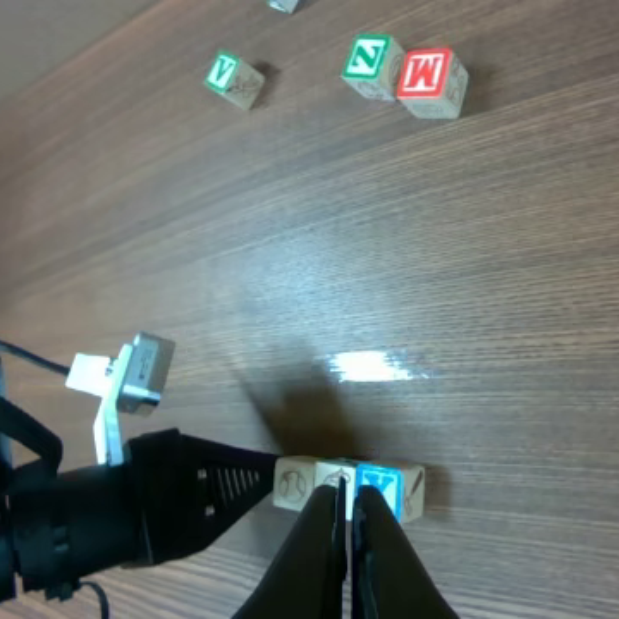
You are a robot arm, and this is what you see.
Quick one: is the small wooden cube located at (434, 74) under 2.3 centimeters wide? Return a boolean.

False

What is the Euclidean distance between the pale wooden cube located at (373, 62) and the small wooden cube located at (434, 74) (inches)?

They're about 1.8 inches apart.

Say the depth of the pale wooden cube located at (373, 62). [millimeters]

Somewhere near 355 millimeters.

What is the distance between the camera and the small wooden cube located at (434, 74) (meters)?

0.330 meters or so.

